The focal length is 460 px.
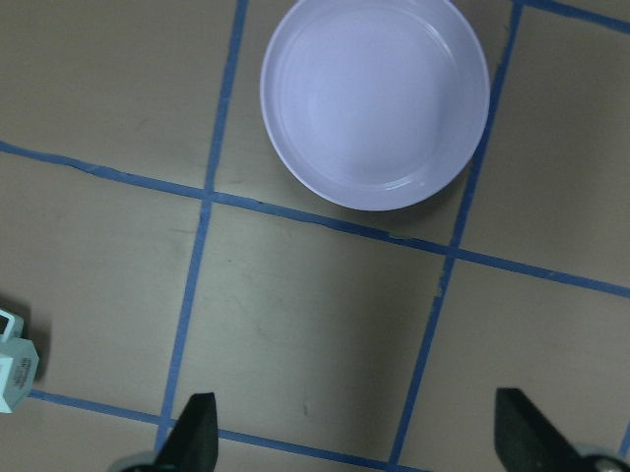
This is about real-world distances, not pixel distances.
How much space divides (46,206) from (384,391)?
0.382 m

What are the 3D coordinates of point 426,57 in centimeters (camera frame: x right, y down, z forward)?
(10.0, -16.5, 41.7)

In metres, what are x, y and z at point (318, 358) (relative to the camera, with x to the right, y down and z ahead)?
(0.001, 0.124, 0.468)

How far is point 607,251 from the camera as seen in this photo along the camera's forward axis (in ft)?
1.497

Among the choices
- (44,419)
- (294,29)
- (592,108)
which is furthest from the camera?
(44,419)

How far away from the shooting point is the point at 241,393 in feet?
1.547

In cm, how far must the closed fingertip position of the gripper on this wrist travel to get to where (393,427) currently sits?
35.8

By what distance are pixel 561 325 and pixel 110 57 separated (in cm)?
51.0

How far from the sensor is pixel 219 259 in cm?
44.8

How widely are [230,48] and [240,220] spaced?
15.8cm

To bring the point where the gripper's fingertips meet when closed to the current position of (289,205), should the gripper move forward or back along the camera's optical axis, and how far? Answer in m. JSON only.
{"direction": "forward", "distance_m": 0.281}

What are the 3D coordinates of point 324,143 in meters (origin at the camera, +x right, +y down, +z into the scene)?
(0.006, -0.089, 0.427)

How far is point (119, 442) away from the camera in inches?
18.77

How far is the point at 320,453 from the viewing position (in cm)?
48.4

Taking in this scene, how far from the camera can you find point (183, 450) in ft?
0.374

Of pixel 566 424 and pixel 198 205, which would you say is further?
pixel 566 424

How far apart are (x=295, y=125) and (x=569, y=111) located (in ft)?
0.853

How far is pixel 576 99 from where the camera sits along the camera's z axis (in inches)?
16.97

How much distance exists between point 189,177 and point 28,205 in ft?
0.514

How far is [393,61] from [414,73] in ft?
0.074

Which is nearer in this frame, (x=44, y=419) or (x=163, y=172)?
(x=163, y=172)

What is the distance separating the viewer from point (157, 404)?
0.471 metres

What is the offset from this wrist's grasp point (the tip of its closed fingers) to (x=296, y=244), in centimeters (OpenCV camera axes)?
(-3.3, -5.1, 28.8)

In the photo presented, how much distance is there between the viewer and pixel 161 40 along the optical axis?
41.3 centimetres

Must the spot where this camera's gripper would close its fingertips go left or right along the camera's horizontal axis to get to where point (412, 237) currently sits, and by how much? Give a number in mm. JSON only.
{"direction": "right", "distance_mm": 81}

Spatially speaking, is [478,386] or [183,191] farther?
[478,386]

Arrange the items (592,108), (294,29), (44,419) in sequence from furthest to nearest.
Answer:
1. (44,419)
2. (592,108)
3. (294,29)
